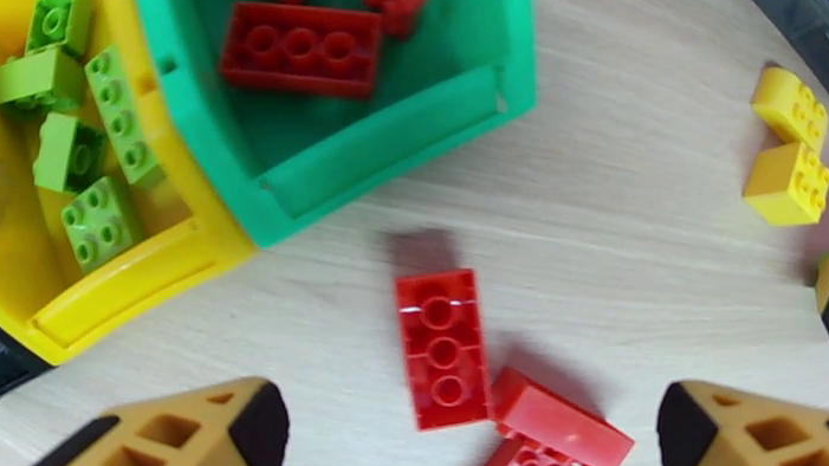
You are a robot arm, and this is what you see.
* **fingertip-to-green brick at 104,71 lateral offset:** left: 6.3 in
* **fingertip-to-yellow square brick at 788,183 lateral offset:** right: 6.3 in
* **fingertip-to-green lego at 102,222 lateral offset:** left: 6.0 in
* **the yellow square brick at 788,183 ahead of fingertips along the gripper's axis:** 5.0 in
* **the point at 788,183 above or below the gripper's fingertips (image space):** above
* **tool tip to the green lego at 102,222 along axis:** 2.9 in
